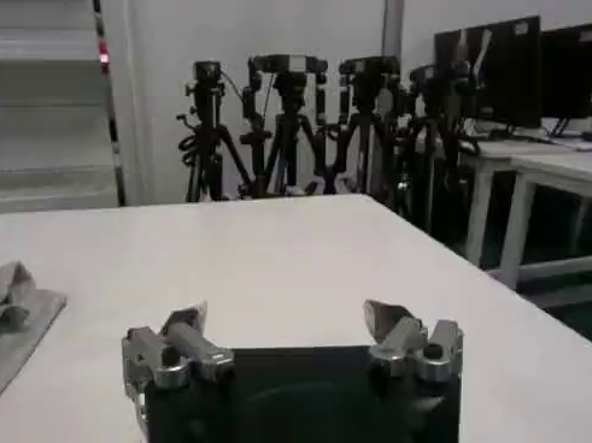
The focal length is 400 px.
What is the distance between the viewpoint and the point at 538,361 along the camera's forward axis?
1.001 feet

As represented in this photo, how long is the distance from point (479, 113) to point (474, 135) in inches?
6.16

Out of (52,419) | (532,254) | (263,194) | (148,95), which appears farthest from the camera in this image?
(532,254)

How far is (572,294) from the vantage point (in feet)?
5.133

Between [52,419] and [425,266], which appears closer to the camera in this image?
[52,419]

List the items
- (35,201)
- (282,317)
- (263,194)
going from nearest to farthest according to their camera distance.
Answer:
(282,317) → (35,201) → (263,194)

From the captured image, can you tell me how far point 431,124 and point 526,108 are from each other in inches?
12.83

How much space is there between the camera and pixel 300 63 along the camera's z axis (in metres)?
1.258

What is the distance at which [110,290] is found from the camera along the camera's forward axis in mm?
407

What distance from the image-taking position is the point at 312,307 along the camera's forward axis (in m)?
0.379

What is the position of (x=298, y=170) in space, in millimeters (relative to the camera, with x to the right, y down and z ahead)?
(7, -190, 1500)

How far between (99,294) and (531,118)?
4.835 ft

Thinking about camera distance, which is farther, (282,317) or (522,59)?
(522,59)

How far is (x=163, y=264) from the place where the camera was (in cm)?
47.1

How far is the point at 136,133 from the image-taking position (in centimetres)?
146.0

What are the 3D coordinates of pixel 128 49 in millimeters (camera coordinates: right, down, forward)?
(-595, -607, 1394)

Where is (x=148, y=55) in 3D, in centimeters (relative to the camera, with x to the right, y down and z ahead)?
(-54.9, -61.6, 146.9)

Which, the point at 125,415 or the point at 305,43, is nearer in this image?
the point at 125,415

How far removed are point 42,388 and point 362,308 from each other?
0.266m

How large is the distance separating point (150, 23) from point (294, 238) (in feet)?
4.218

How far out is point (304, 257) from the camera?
49.3 cm

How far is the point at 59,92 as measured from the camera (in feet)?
4.106

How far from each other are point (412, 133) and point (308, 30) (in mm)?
662
